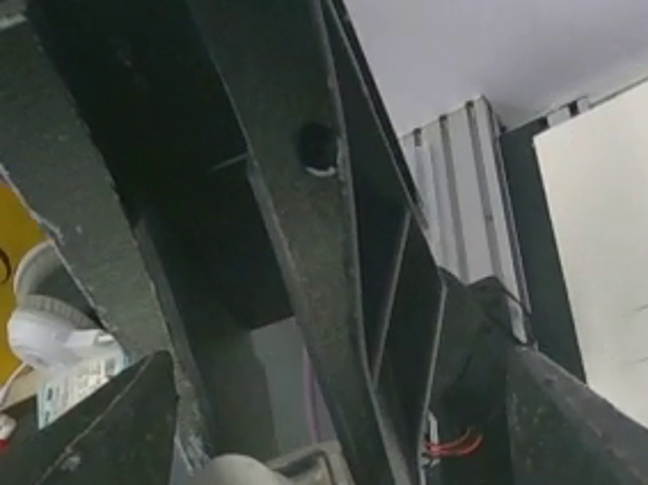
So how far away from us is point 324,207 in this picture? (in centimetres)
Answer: About 16.1 centimetres.
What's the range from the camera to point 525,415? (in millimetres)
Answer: 131 millimetres from the camera.
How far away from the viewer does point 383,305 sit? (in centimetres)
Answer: The depth is 17.4 centimetres.
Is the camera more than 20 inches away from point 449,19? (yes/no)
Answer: yes
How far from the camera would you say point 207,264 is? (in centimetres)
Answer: Maybe 19.3 centimetres.
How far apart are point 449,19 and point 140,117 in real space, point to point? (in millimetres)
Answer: Roughly 656 millimetres.
